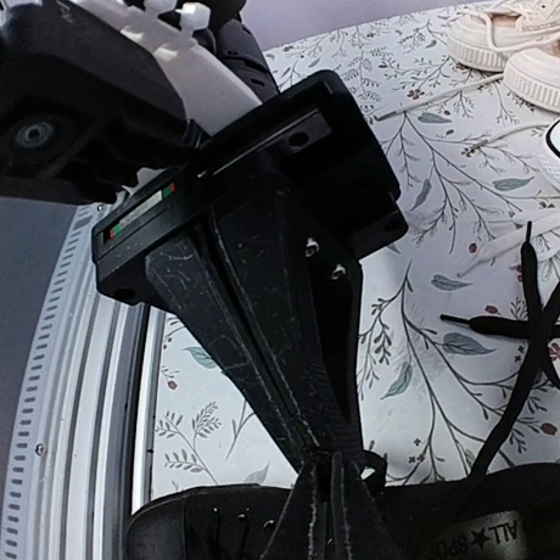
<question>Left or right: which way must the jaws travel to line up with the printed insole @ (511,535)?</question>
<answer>right</answer>
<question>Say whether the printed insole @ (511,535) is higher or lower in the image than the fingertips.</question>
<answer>lower</answer>
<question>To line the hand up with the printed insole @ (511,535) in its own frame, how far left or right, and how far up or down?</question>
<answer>3.4 inches right and 3.6 inches down</answer>
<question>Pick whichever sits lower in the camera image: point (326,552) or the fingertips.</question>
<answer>point (326,552)</answer>
